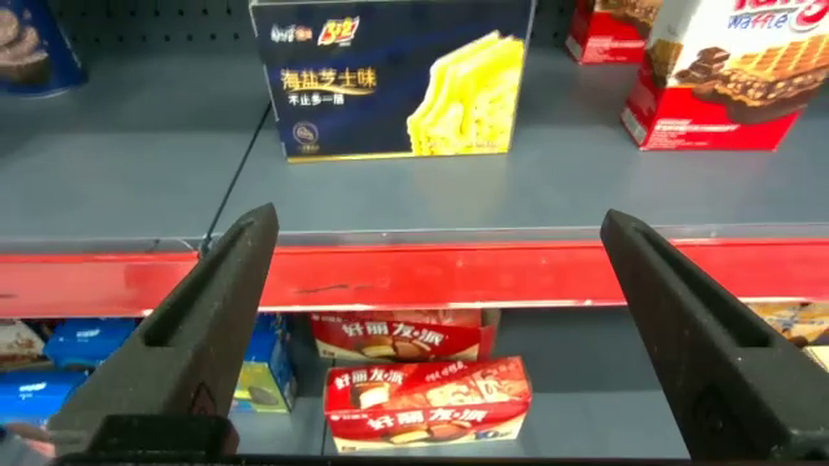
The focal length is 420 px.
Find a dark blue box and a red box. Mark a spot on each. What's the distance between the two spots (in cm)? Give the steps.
Dark blue box: at (395, 84), depth ≈ 27.5 cm
Red box: at (428, 395), depth ≈ 49.6 cm
Difference in the image plane ≈ 29.1 cm
Depth difference = 49.6 - 27.5 = 22.1 cm
Distance = sqrt(difference in the image plane^2 + depth difference^2) = sqrt(29.1^2 + 22.1^2) = 36.5 cm
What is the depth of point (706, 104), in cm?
28.0
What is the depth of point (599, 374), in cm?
61.8
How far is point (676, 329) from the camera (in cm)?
8.7
